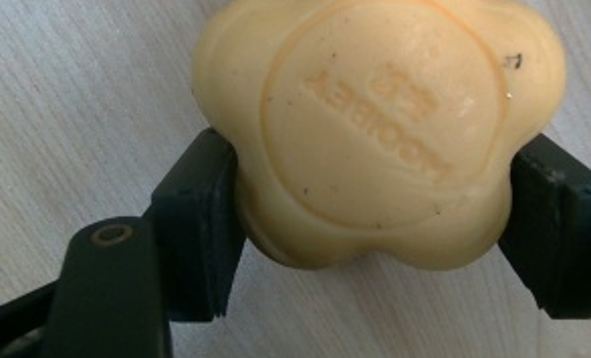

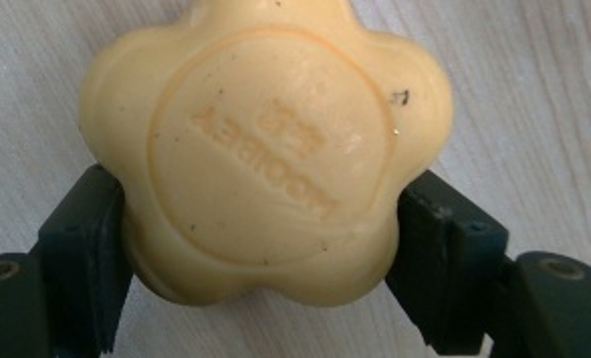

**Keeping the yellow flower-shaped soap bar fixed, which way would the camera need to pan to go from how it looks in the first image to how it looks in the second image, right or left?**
Right

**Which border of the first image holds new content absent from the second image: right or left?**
Left

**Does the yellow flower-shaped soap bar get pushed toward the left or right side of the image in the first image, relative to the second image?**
Right

